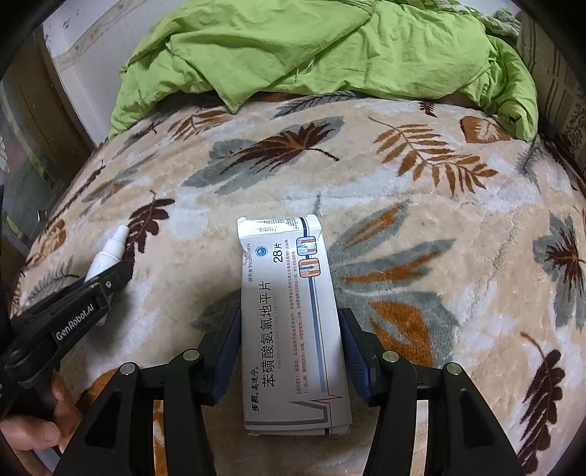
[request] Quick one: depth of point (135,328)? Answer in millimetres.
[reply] About 130 millimetres.
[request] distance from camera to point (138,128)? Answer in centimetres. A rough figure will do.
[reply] It's 38 centimetres away.
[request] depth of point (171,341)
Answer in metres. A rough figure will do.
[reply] I'd say 0.12 metres.
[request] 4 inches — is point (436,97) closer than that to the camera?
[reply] No
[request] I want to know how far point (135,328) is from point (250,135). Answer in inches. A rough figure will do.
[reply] approx 9 inches
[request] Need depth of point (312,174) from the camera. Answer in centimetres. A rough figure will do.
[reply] The depth is 19 centimetres.
